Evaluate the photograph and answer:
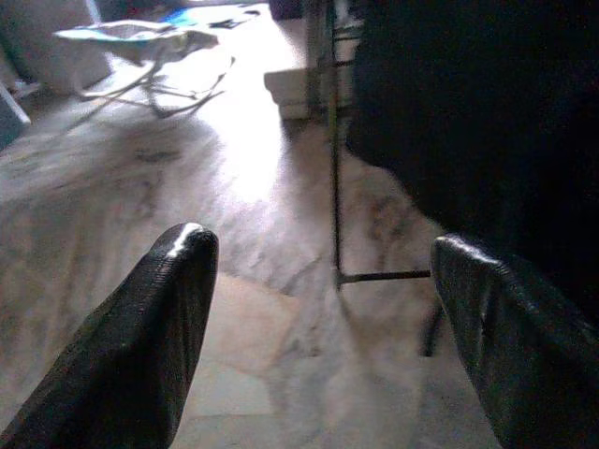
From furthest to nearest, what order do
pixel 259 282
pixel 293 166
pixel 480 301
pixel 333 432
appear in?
pixel 293 166 → pixel 259 282 → pixel 333 432 → pixel 480 301

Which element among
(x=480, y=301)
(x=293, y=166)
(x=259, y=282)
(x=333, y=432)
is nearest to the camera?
(x=480, y=301)

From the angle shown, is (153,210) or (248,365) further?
(153,210)

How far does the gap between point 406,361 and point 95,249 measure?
784mm

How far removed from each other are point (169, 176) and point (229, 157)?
191mm

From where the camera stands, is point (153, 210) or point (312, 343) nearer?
point (312, 343)

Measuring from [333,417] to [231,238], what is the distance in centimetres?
48.3

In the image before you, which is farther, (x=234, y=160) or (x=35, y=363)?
(x=234, y=160)

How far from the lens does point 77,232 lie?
3.298 feet

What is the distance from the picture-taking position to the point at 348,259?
35.07 inches

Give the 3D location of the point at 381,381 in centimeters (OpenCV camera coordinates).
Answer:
(15.0, 29.2, 70.7)

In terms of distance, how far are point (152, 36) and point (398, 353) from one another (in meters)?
1.22

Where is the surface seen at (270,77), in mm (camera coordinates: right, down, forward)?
(-97, -472, 1215)

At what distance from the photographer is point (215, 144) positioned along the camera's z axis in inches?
49.66

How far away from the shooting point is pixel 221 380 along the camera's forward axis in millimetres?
720

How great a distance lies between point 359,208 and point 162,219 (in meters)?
0.53

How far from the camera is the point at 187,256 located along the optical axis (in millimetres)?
79

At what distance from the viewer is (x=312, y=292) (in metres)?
0.84

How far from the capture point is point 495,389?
0.235ft

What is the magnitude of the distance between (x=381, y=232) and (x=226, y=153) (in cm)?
57.9

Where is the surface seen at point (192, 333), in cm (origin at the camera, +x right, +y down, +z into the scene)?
(-2.3, 2.3, 7.9)

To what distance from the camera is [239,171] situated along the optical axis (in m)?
1.15

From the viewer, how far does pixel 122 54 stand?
4.113 feet
